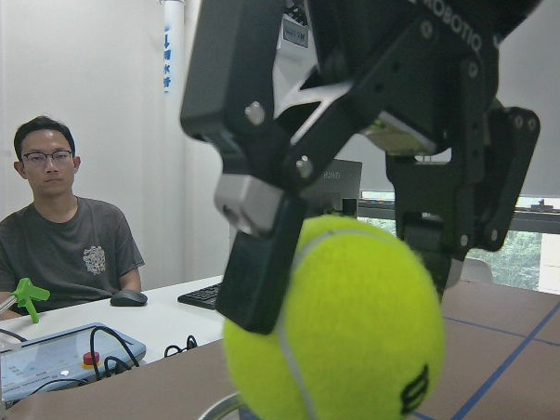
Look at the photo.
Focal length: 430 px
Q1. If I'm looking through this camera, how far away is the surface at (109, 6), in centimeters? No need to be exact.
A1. Maybe 237 centimeters.

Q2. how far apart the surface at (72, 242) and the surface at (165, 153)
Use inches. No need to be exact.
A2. They're about 46 inches apart.

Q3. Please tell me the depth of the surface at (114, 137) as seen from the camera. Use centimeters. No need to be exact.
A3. Depth: 245 centimeters.

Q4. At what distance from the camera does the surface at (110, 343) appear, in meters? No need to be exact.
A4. Depth: 0.91 meters.

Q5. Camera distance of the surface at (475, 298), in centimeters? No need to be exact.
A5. That's 106 centimeters.

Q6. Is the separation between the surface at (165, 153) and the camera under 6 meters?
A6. yes

